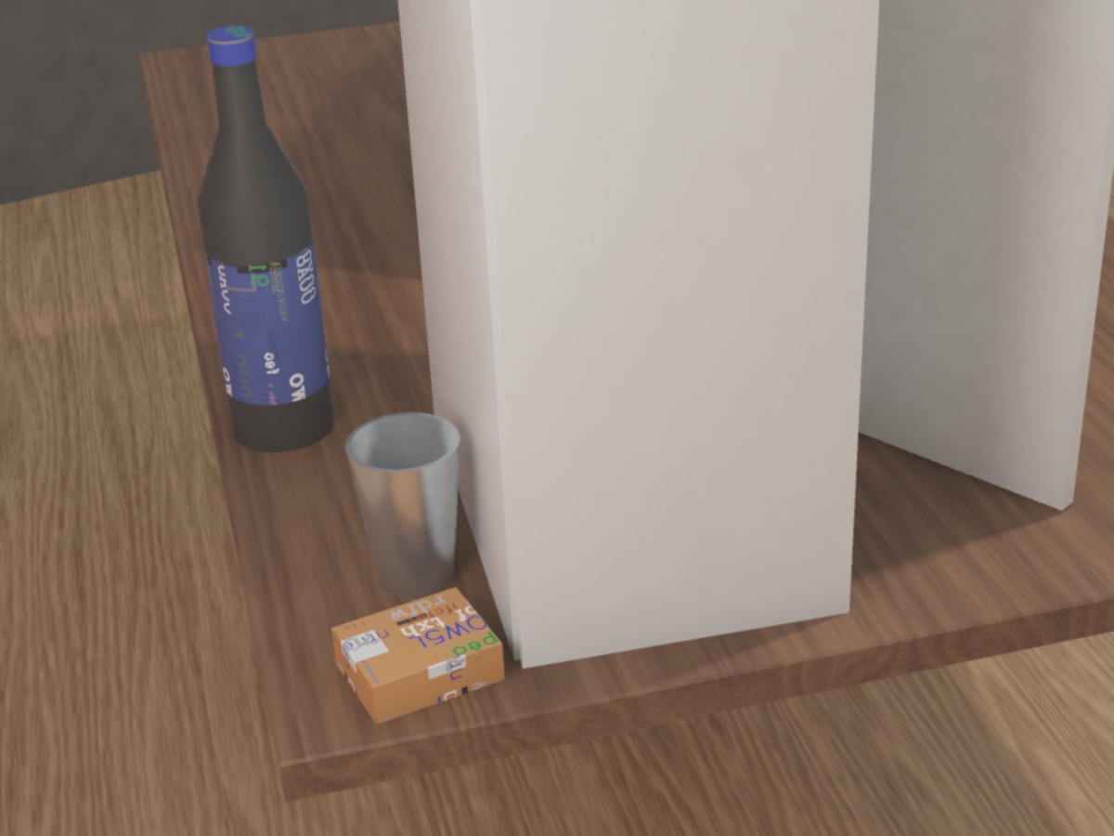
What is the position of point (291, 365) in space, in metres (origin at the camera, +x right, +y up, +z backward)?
(-0.187, 0.037, -1.299)

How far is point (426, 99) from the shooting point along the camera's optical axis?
113.3 cm

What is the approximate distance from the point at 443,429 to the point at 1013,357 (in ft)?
1.23

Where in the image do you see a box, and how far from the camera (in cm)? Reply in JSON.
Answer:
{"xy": [418, 655], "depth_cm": 107.3}

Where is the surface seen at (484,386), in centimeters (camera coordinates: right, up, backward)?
(-4.2, 1.8, -106.4)

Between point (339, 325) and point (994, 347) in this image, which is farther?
point (339, 325)

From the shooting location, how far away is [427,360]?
1441 mm

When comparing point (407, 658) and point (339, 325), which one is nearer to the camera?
point (407, 658)

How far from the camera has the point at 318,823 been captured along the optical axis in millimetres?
1937

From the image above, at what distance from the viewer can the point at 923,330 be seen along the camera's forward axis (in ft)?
4.06

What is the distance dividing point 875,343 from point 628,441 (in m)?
0.30

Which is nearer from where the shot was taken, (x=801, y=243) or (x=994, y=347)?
(x=801, y=243)

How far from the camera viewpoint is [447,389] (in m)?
1.25

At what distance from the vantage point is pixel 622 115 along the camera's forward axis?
0.94 meters

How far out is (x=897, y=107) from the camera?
3.870 ft

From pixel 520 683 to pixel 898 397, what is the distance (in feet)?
1.19

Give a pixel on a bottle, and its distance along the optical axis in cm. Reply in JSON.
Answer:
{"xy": [261, 266], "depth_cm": 125.5}

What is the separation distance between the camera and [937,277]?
1.21 m

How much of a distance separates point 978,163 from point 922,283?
0.10 m
